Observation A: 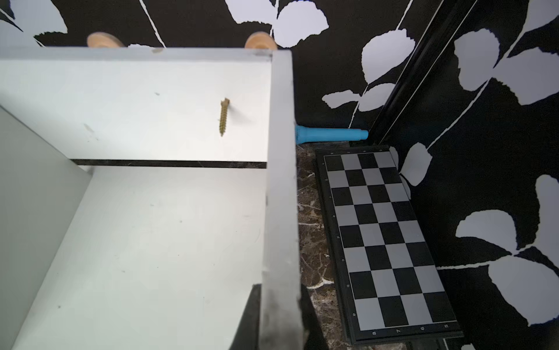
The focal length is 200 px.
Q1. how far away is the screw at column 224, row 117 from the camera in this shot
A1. ~12.9 cm.

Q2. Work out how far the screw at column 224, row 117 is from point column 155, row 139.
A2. ~6.4 cm.

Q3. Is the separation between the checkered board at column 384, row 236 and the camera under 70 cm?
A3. Yes.

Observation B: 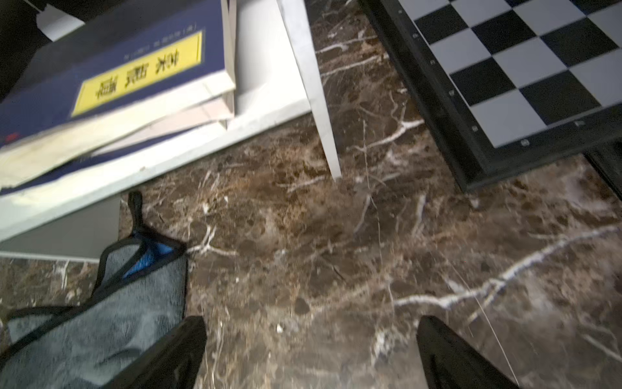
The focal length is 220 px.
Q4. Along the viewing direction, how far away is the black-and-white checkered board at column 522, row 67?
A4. ~19.2 cm.

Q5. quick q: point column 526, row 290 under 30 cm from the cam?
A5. Yes.

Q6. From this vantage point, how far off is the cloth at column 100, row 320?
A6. ~24.3 cm.

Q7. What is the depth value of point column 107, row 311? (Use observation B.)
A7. ~24.4 cm.

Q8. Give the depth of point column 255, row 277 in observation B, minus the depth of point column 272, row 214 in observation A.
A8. 17.2 cm.

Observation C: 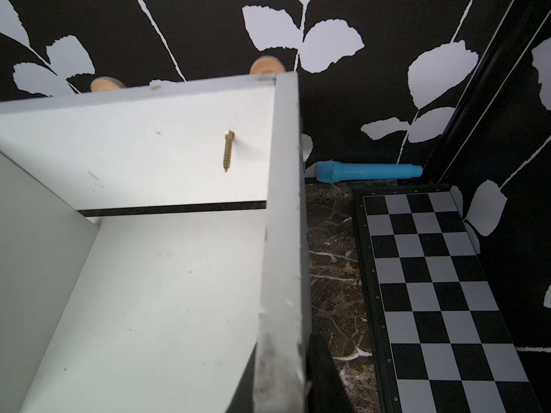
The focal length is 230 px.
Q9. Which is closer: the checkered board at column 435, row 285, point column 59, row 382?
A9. Point column 59, row 382.

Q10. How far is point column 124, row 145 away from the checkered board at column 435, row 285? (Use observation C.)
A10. ~41.7 cm.

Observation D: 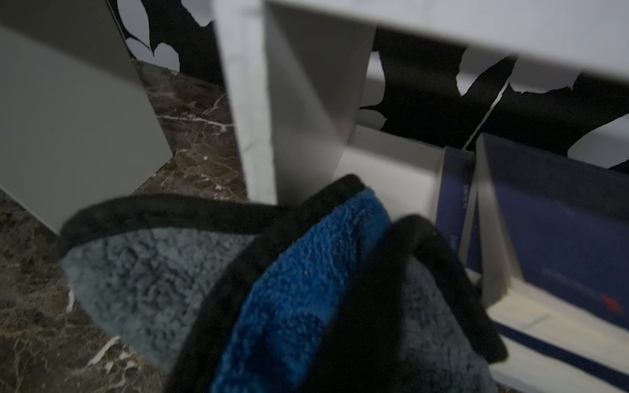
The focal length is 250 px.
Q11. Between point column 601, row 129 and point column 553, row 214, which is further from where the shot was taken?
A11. Point column 601, row 129.

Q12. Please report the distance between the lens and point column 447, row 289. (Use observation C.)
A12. ~33.5 cm.

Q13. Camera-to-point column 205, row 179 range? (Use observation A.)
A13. ~20.1 cm.

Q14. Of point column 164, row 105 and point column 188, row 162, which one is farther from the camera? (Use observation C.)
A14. Point column 188, row 162.

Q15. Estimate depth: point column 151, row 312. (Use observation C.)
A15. ~17.9 cm.

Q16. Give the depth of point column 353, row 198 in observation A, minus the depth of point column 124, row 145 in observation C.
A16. 26.2 cm.

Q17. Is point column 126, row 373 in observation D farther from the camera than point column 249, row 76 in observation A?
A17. Yes.

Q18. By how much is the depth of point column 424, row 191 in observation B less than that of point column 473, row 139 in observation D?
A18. 16.5 cm.

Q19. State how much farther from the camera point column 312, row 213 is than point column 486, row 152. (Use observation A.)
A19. ~15.6 cm.

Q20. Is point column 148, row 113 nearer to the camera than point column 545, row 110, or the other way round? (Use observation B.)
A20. Point column 148, row 113.

